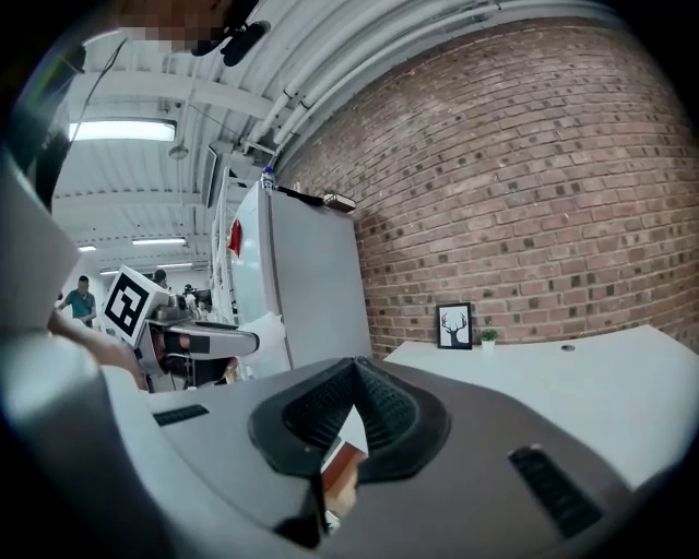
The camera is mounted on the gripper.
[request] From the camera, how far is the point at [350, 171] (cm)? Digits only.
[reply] 99.9
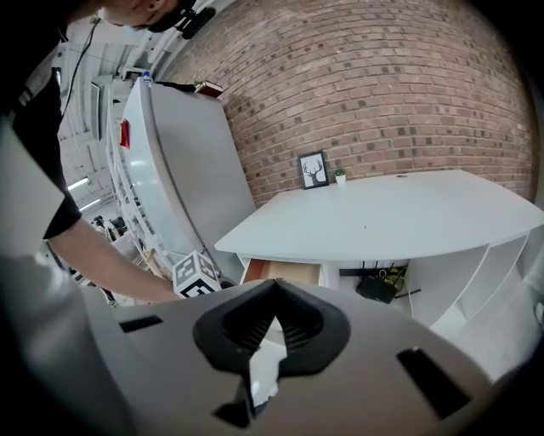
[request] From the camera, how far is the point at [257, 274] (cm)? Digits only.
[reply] 53.4
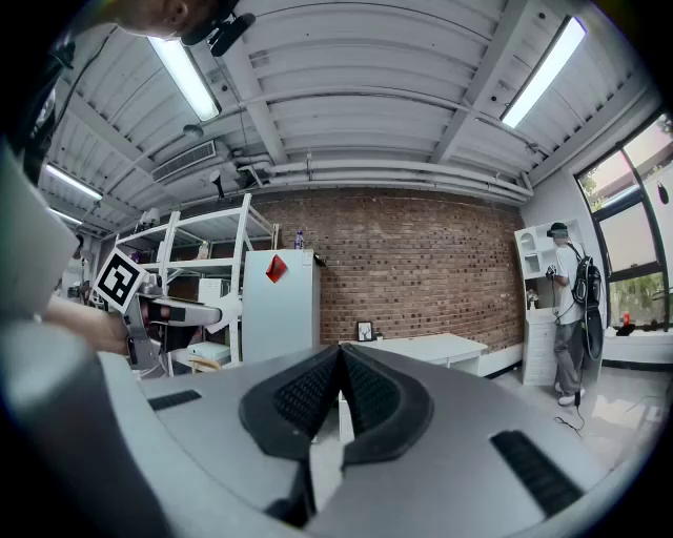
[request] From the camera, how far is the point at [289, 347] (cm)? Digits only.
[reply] 99.1
